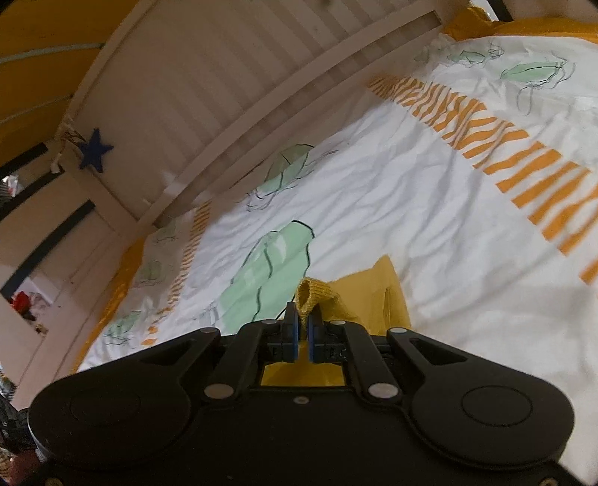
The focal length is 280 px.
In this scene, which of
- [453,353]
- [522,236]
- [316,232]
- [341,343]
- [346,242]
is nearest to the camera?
[453,353]

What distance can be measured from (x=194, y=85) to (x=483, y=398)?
1211 mm

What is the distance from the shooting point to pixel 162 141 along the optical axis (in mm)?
1062

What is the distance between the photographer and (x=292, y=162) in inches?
30.70

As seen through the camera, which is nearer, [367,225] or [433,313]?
[433,313]

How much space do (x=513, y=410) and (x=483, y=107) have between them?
41.8 centimetres

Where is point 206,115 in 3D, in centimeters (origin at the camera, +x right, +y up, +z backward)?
(-38.9, 53.0, -100.5)

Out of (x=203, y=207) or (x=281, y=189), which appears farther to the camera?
(x=203, y=207)

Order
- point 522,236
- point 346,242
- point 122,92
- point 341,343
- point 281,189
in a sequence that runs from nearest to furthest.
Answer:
point 341,343 < point 522,236 < point 346,242 < point 281,189 < point 122,92

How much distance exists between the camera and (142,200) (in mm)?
1221

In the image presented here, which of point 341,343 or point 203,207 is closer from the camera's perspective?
point 341,343

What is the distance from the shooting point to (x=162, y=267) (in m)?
0.902

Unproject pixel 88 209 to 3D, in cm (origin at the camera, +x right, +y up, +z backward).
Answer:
(-102.7, 17.3, -104.6)

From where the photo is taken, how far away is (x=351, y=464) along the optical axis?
36 mm

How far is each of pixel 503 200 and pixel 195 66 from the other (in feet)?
3.721

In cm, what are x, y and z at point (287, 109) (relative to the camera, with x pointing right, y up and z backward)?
(-5.6, 52.1, -98.0)

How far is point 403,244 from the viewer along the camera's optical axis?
275 mm

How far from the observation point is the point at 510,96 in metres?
0.285

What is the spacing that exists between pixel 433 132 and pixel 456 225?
227mm

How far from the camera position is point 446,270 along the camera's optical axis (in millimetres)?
215

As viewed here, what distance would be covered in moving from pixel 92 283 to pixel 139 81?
2.915ft

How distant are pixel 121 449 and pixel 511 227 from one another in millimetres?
266

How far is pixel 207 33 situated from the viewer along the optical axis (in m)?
0.804
